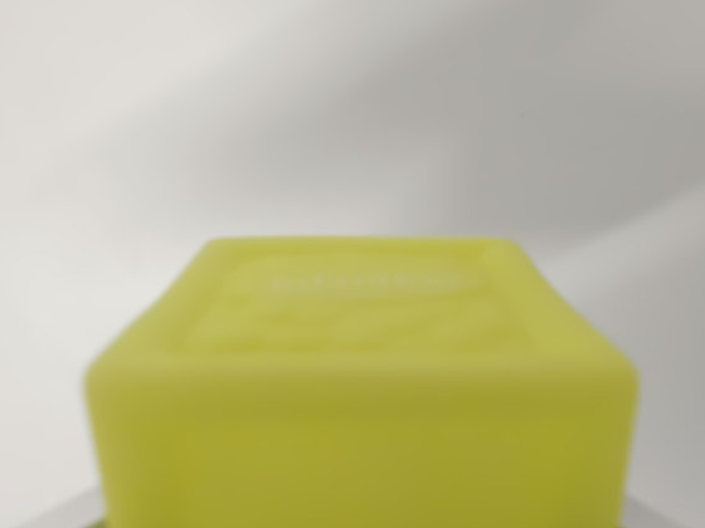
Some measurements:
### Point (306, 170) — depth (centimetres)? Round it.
That's 20 centimetres.

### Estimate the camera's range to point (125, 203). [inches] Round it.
The depth is 8 inches.

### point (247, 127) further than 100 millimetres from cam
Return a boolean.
true

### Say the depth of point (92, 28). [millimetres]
Roughly 196 millimetres from the viewpoint.

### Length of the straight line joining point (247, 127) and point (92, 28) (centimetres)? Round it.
5 centimetres

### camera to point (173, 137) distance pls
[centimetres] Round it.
Estimated at 20 centimetres.

